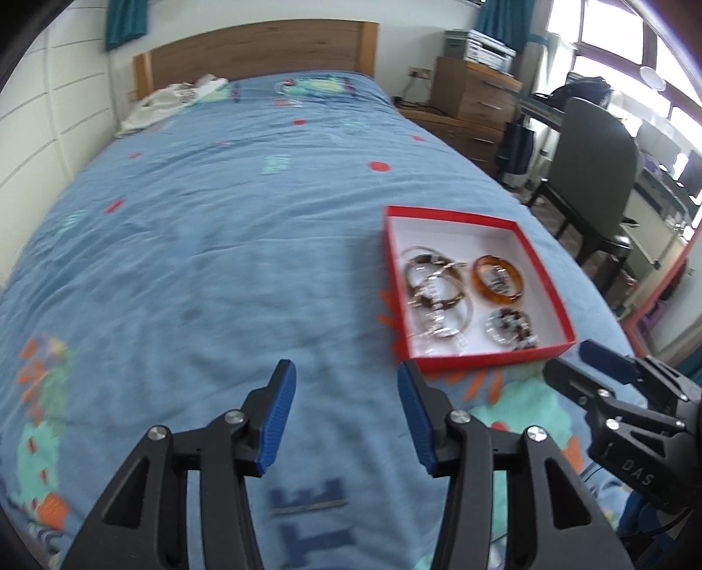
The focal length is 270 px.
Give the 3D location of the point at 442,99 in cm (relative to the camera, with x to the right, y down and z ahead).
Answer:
(64.2, -131.6, 137.7)

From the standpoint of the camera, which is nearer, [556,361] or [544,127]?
[556,361]

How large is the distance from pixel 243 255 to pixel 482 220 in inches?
12.55

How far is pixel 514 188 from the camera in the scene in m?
1.59

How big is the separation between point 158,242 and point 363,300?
29.5cm

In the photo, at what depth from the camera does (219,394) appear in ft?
0.66

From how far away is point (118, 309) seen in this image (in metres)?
0.24

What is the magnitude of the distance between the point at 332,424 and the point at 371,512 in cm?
8.0

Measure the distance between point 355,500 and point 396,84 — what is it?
205.0 cm

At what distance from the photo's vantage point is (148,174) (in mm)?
446

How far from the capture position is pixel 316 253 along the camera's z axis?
308mm

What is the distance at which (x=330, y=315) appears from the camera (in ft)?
0.84

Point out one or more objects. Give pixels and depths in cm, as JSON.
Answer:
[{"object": "red box", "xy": [482, 360], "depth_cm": 21.7}]

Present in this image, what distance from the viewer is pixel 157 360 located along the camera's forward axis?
0.21 m

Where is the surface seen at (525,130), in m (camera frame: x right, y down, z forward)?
(1.084, -1.005, 1.142)

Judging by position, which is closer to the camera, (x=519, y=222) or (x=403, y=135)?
(x=519, y=222)

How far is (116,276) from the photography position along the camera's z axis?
0.27 m

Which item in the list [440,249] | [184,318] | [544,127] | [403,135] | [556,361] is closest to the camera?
[556,361]
